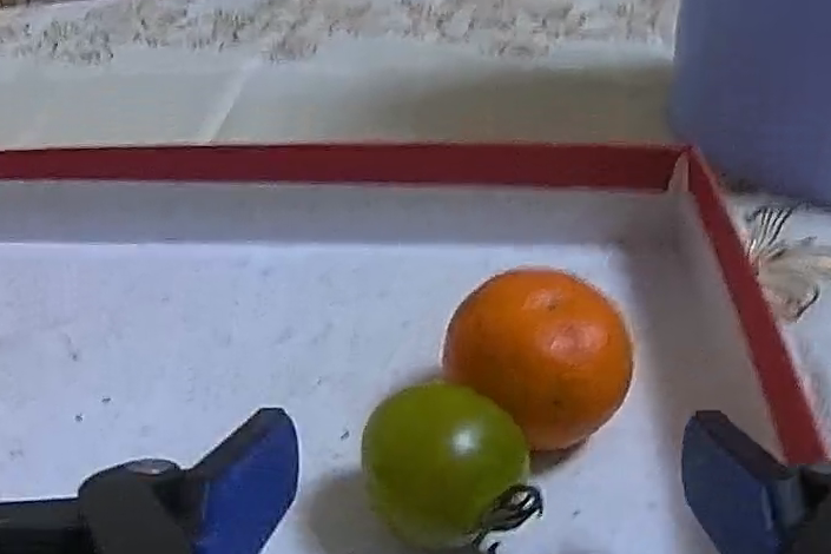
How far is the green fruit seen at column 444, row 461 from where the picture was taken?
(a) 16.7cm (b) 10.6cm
(a) 16.7cm
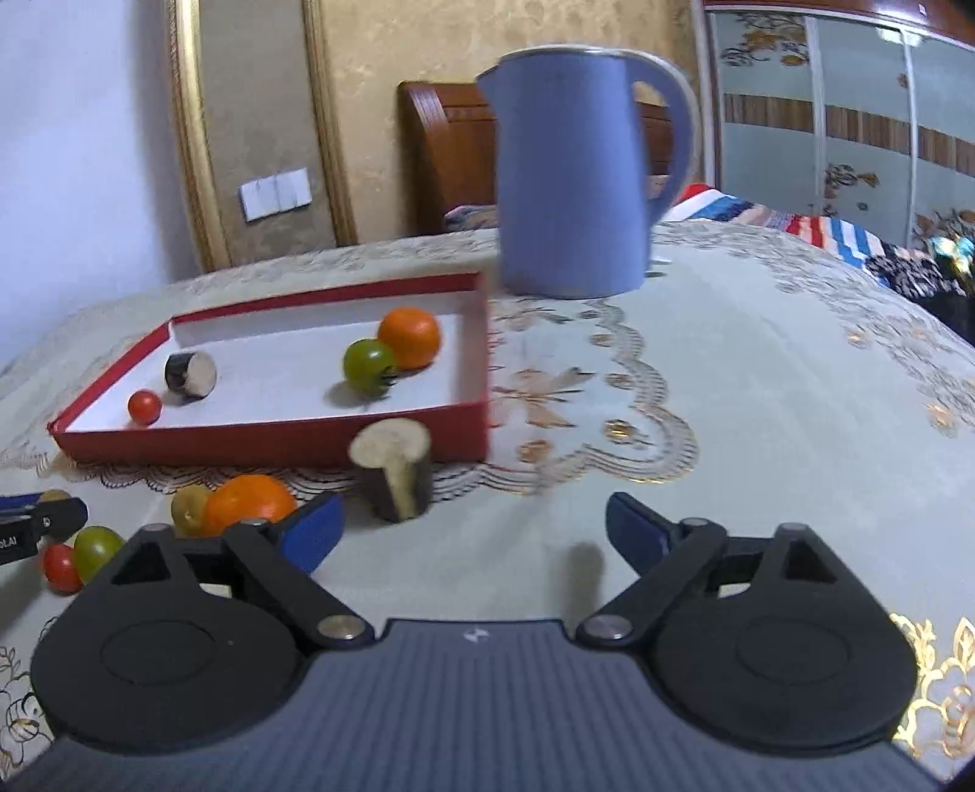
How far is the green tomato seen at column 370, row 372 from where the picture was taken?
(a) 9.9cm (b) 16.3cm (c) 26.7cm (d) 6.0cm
(c) 26.7cm
